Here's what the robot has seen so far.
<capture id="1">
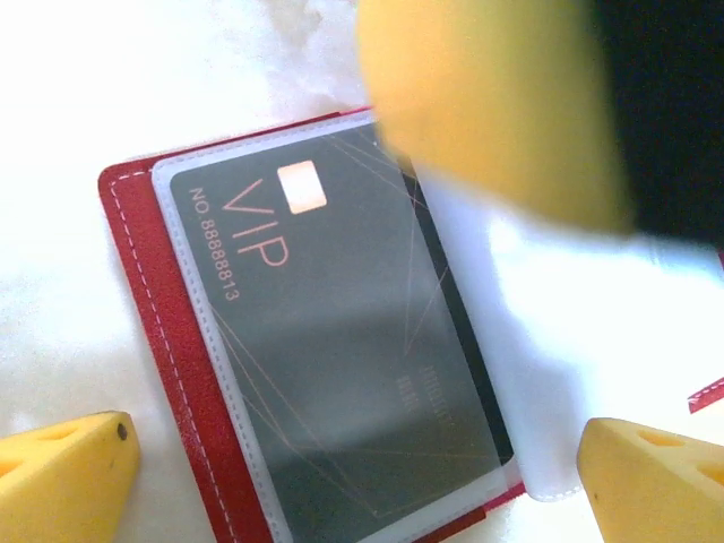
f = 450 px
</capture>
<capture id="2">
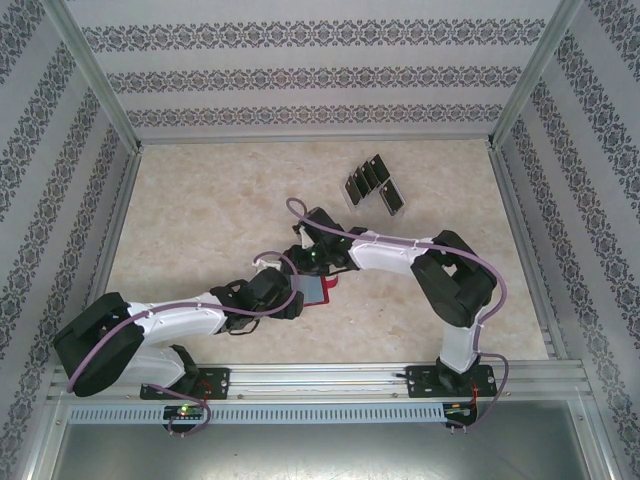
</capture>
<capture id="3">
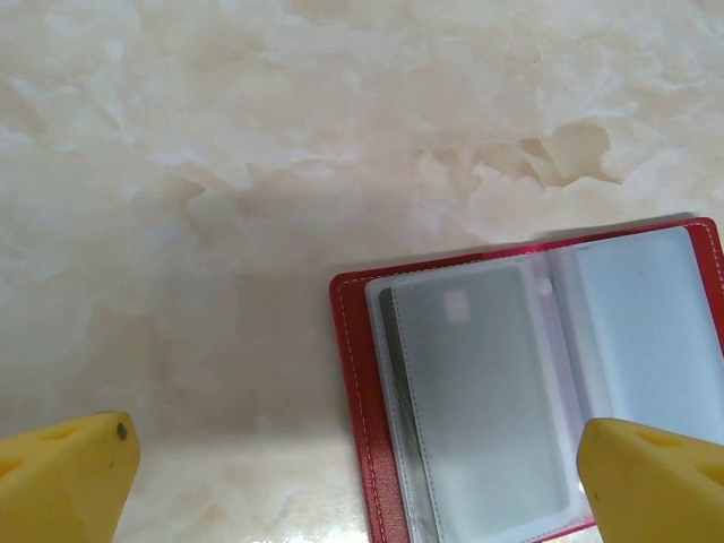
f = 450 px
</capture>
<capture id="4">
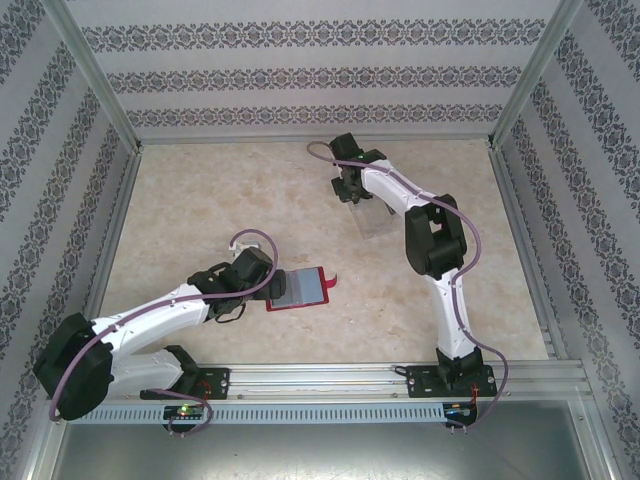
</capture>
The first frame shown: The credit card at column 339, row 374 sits 9.8 cm from the camera.
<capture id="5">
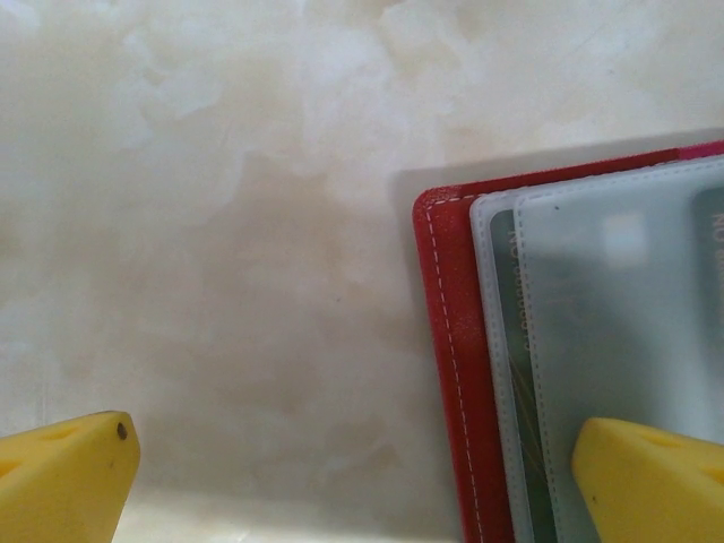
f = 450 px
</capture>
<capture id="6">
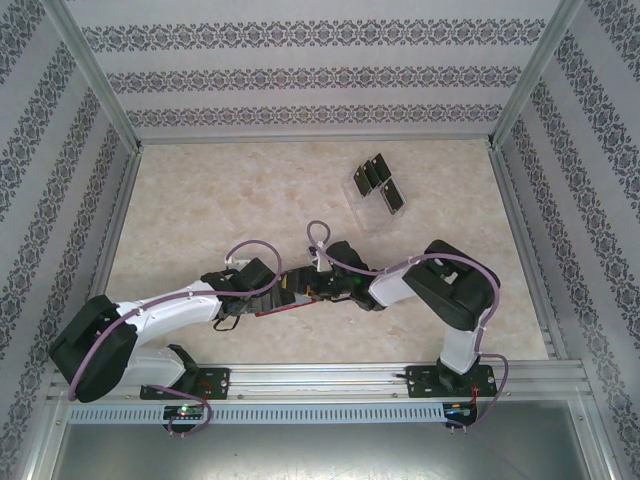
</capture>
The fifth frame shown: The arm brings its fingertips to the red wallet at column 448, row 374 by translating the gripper 1.9 cm right, 1.1 cm up and 0.7 cm forward.
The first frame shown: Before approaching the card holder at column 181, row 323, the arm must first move 3.8 cm left and 2.1 cm up.
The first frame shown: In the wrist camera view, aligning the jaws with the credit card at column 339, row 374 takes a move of 0.4 cm left and 1.0 cm up.
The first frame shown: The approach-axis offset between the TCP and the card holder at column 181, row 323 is 1.1 cm.
